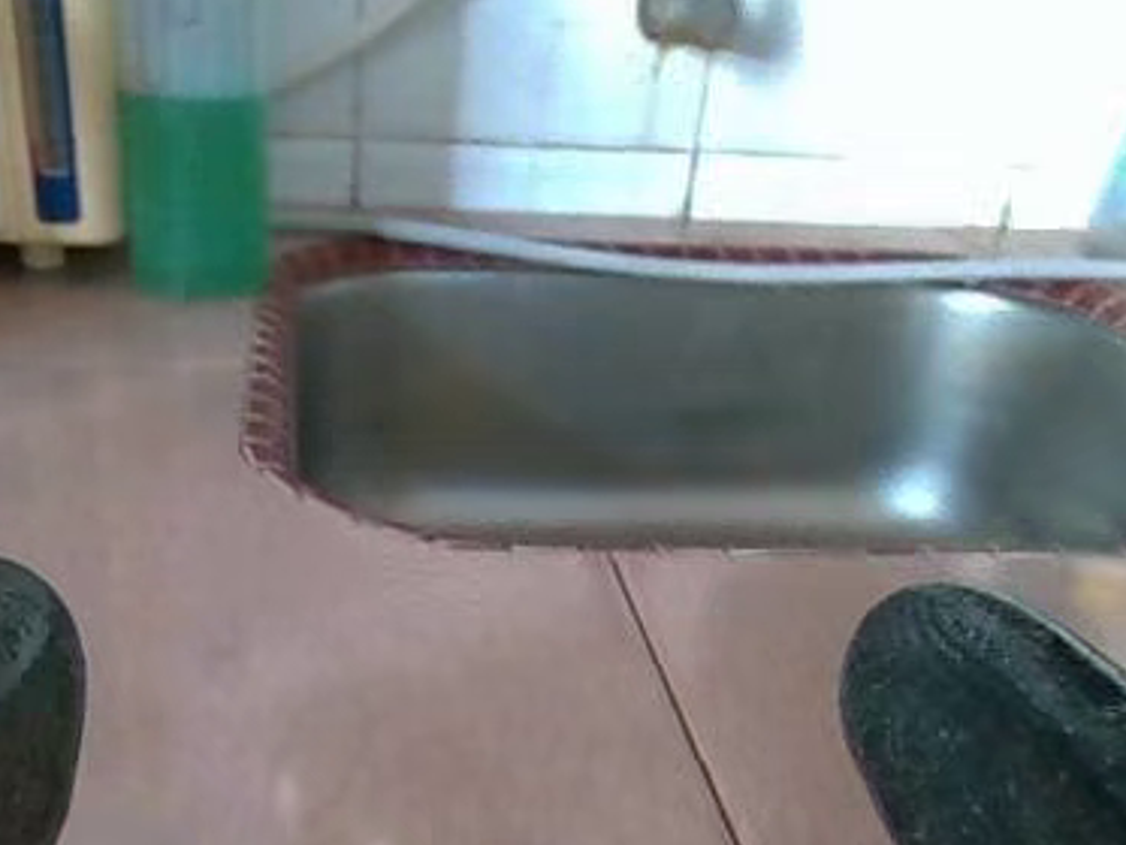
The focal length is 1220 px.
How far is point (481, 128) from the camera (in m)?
0.666
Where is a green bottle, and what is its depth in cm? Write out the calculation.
Position in the image: (194, 70)
Opposite edges: (123, 72), (258, 69)
Size in pixels = sqrt((258 - 123)^2 + (72 - 69)^2) = 135 px
True size ≈ 5.3 cm
Distance = focal length * true size / size in pixels = 1220 * 5.3 / 135 = 47.9 cm
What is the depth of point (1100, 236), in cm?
63.7
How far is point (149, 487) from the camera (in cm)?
35.2
